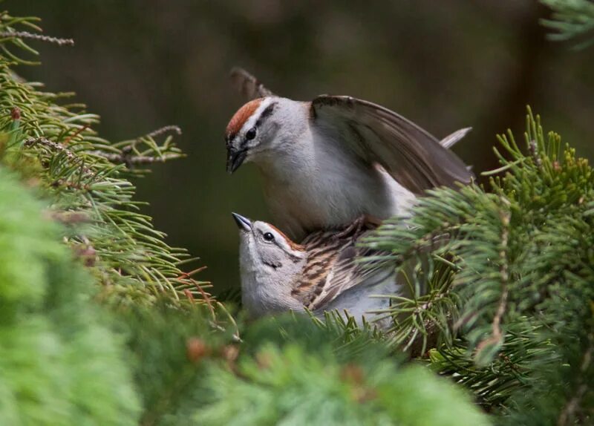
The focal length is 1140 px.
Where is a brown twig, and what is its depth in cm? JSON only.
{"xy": [134, 157], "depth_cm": 37.6}
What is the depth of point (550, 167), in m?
0.283
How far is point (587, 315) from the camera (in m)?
0.272
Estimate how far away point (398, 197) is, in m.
0.443
